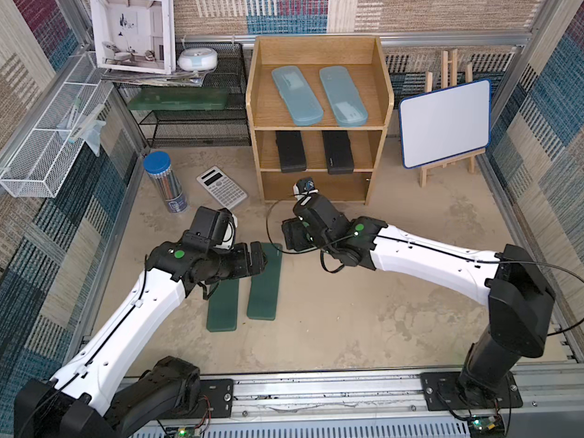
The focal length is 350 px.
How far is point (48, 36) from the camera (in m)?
0.820
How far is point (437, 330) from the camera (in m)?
0.843
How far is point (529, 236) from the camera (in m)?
1.029
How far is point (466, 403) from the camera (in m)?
0.729
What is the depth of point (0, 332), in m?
0.673
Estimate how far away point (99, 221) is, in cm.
101.0
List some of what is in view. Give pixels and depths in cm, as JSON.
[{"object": "black wire rack", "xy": [158, 127], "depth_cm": 118.3}, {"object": "green tray on rack", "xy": [148, 97], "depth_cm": 100.9}, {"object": "blue-lidded pencil tube", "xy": [158, 163], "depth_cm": 90.8}, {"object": "white wire mesh basket", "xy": [40, 166], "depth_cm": 71.9}, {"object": "small whiteboard on easel", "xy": [436, 126], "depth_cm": 100.5}, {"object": "aluminium base rail", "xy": [563, 404], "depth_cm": 75.1}]
